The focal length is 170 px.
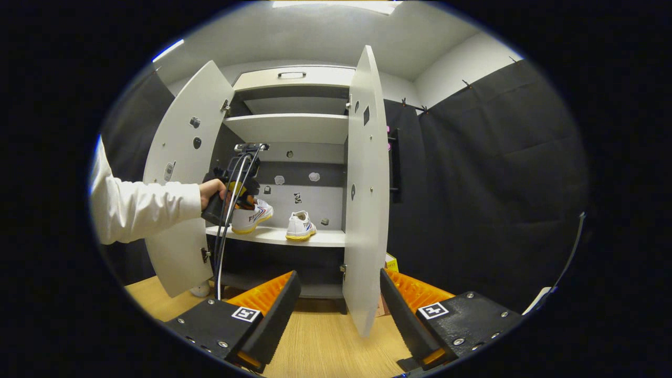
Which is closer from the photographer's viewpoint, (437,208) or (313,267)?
(313,267)

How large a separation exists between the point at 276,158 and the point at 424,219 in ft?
3.110

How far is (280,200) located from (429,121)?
118.8 cm

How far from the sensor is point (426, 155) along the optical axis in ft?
3.380

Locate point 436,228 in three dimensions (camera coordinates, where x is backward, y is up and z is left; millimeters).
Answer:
(-881, -244, -612)

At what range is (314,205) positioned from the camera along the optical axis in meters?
0.771

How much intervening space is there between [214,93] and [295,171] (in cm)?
54.6

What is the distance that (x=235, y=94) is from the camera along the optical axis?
0.476 m

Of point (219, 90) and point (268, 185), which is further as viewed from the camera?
point (268, 185)

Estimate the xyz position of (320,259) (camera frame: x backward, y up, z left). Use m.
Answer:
(-0.731, -0.351, 0.076)

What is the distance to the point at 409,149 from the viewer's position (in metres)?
1.012

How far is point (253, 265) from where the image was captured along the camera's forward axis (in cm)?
61.4

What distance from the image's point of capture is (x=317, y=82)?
0.499 meters

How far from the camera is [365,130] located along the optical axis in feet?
1.026

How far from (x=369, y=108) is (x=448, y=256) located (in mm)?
964

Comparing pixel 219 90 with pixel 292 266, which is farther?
pixel 292 266

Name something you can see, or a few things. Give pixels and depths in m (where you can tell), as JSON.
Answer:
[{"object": "white sleeve", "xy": [141, 208]}, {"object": "tall white shoe cabinet", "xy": [286, 123], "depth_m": 0.563}]

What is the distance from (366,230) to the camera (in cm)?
27.6
